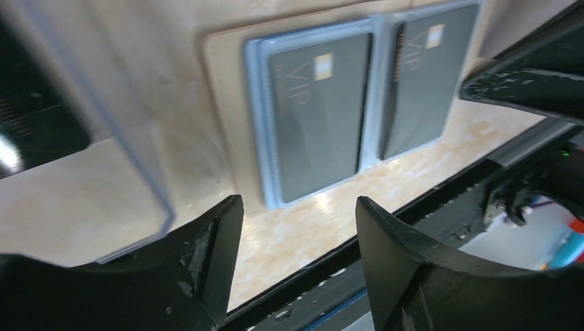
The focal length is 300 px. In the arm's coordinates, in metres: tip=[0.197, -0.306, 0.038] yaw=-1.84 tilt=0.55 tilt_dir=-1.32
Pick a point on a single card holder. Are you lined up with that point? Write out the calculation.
Single card holder: at (222, 110)
Spot straight below the gripper: (276, 177)
Gap right in the image: about -0.024 m
Gap up in the image: about 0.045 m
Image right, in the arm's axes = (cos(yaw), sin(yaw)) = (cos(-1.84), sin(-1.84)) = (-0.266, -0.964)
Image up, in the arm's axes = (-sin(yaw), cos(yaw)) = (0.964, -0.266)
Move = gap right * image right + gap up * image up = -0.024 * (-0.266, -0.964) + 0.045 * (0.964, -0.266) = (0.050, 0.011) m
Target = tip + move = (0.197, -0.306) + (0.050, 0.011) = (0.247, -0.295) m
Distance to move = sqrt(0.050^2 + 0.011^2) = 0.051 m
Lined up (within 0.02 m)? 0.051 >= 0.02, so no
